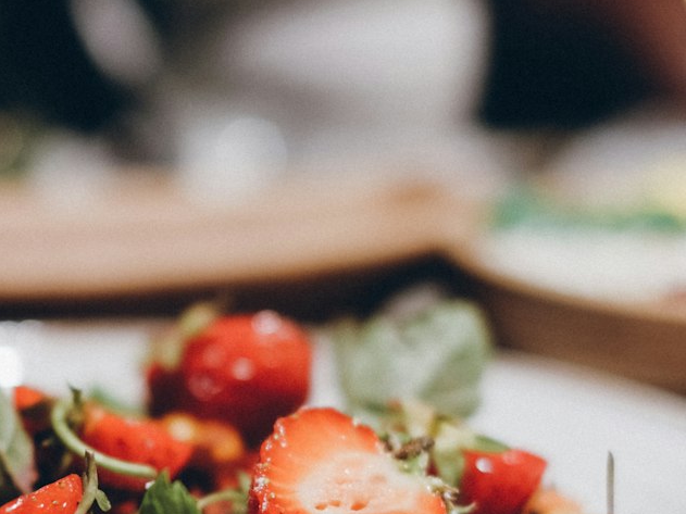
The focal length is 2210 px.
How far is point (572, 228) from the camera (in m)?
0.558
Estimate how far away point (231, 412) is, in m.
0.379
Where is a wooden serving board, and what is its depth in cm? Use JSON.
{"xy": [51, 236], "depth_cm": 56.9}
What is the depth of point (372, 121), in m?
0.718
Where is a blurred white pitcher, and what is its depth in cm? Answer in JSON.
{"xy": [288, 21], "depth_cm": 69.5}
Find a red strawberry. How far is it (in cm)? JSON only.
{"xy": [347, 505], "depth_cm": 31.9}
